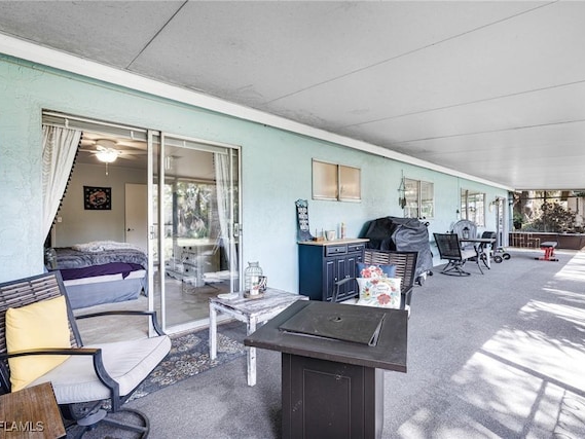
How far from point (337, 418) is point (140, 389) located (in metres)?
1.67

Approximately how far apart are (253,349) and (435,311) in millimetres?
2876

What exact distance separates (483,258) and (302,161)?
6.17 metres

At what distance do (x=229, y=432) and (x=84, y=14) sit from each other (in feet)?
9.12

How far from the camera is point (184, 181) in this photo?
3777mm

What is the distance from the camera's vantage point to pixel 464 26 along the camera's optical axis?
84.3 inches

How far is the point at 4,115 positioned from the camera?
2.43 metres

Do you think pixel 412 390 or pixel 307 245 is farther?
pixel 307 245

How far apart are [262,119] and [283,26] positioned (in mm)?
1932

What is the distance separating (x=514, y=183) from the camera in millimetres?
11792

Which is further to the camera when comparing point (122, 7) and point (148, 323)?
point (148, 323)

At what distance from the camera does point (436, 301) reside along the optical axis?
4728 millimetres

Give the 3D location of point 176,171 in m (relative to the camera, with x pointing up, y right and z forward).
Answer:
(0.54, -1.28, 3.61)

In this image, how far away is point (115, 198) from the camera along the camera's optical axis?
794 cm

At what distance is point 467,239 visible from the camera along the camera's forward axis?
7891 millimetres

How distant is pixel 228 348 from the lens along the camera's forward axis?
3.13 meters

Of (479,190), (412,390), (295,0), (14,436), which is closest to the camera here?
(14,436)

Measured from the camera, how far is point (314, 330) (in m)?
1.58

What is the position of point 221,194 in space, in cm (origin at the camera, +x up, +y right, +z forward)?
(30, -87, 398)

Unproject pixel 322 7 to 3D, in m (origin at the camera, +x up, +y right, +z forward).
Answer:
(1.31, 0.19, 1.98)

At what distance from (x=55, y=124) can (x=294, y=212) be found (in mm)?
2855

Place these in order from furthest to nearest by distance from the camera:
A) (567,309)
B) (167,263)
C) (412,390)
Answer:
(567,309) → (167,263) → (412,390)

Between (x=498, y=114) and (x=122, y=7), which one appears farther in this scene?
(x=498, y=114)
